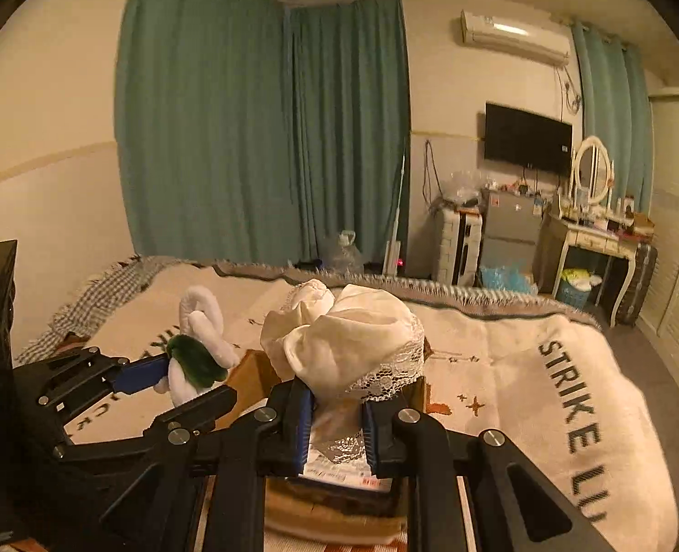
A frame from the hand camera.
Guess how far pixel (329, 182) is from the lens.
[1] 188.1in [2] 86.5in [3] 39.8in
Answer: 2
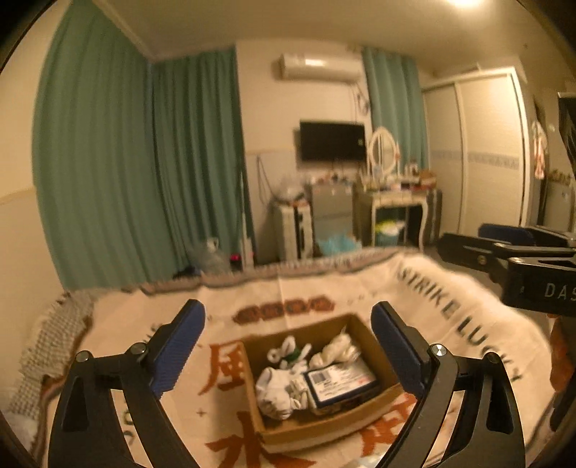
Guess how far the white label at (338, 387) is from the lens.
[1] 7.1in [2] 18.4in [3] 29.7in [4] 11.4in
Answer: 4
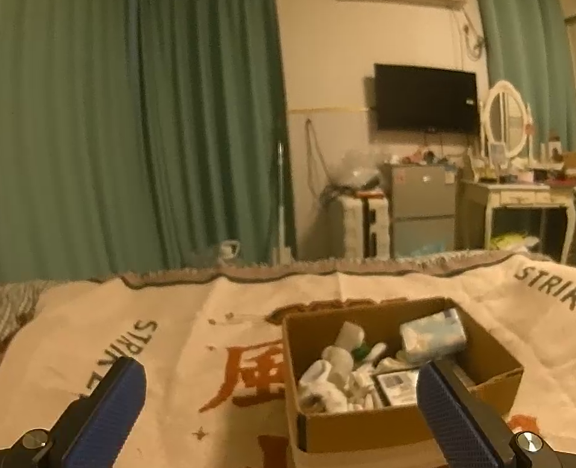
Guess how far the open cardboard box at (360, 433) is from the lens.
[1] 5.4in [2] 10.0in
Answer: 2
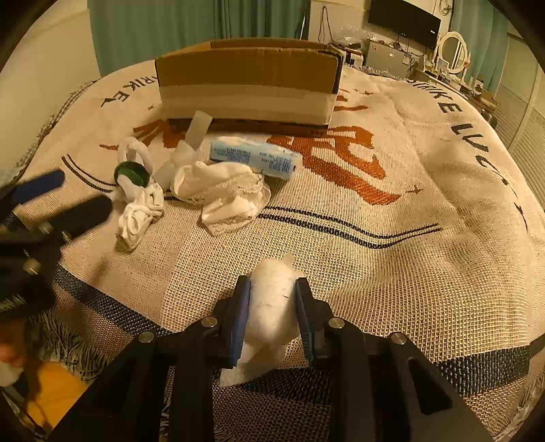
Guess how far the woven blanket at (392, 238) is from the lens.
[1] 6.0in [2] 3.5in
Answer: 1
